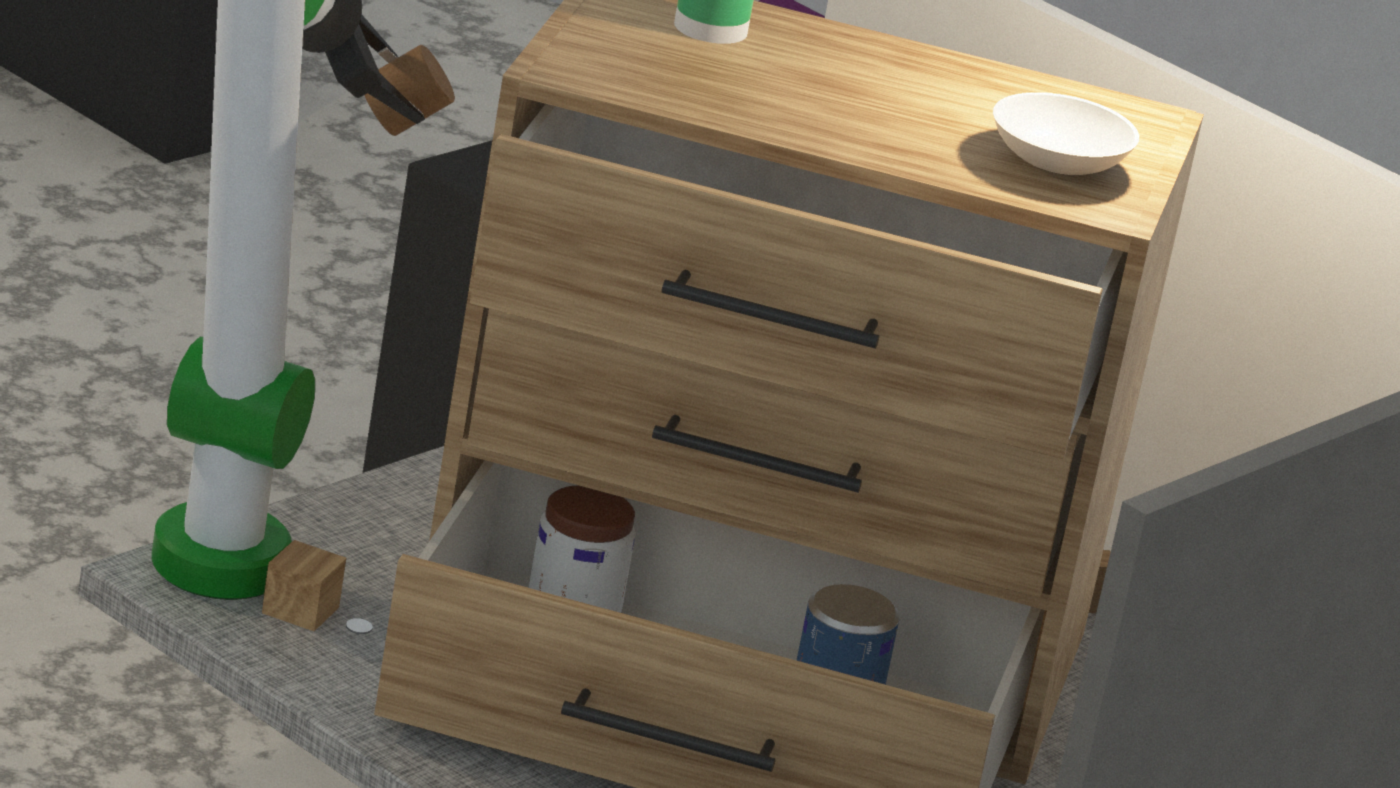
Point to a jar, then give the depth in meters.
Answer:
(584, 547), 3.841 meters

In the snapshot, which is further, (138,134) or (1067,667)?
(138,134)

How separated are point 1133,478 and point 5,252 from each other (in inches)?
92.90

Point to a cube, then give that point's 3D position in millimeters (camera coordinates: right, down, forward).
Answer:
(304, 585), at (-320, 155, 3857)

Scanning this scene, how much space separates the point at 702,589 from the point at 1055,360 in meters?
0.476

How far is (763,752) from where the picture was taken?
143.35 inches

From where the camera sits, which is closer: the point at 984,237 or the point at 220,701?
the point at 984,237

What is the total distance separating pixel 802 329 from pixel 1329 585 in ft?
1.588

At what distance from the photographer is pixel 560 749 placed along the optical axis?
146.11 inches

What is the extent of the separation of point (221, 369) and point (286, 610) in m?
0.210

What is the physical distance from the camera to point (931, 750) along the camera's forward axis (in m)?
3.630

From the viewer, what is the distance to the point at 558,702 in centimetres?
369.4

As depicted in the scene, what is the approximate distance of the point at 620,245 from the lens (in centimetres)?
364.0

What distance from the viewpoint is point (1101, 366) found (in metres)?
3.780

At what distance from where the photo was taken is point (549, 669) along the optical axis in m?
3.684

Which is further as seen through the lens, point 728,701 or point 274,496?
point 274,496

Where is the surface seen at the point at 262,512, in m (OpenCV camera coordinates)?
(-0.357, 0.097, 3.897)

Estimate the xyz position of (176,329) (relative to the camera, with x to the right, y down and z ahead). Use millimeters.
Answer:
(-667, -82, 6078)

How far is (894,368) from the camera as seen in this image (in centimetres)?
362.5
